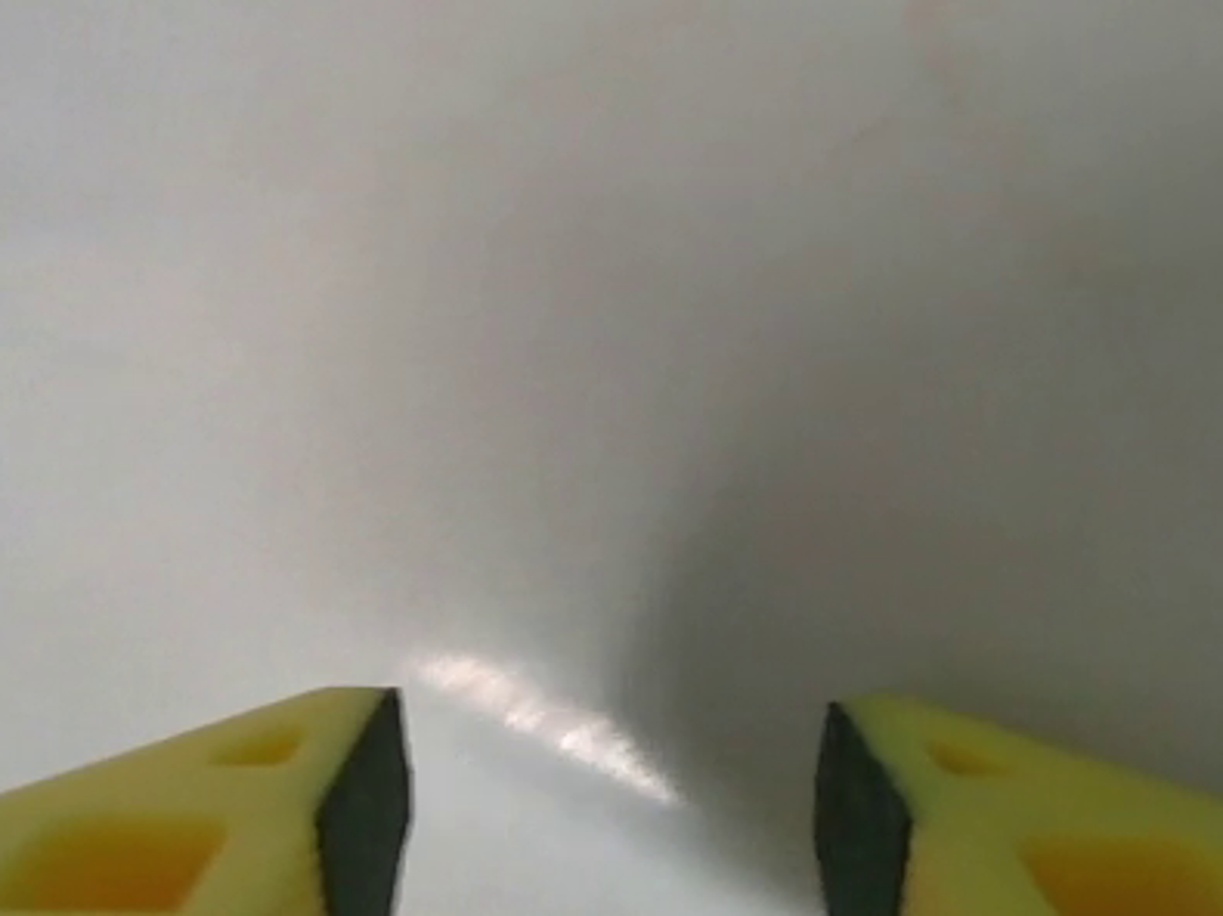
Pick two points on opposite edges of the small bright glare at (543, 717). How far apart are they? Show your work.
Real span ≈ 2.8 cm
Endpoints: (423, 659), (671, 780)
Apparent span = √((671 − 423)² + (780 − 659)²) = 276 px
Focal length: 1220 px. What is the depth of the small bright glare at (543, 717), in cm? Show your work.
Distance from the camera = focal length × real span / apparent span = 1220 × 2.8 / 276 = 12.4 cm
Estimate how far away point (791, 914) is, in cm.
10.6
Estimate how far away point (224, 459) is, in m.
0.13
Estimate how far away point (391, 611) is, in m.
0.12
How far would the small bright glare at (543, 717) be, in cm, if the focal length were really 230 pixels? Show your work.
Distance from the camera = focal length × real span / apparent span = 230 × 2.8 / 276 = 2.3 cm
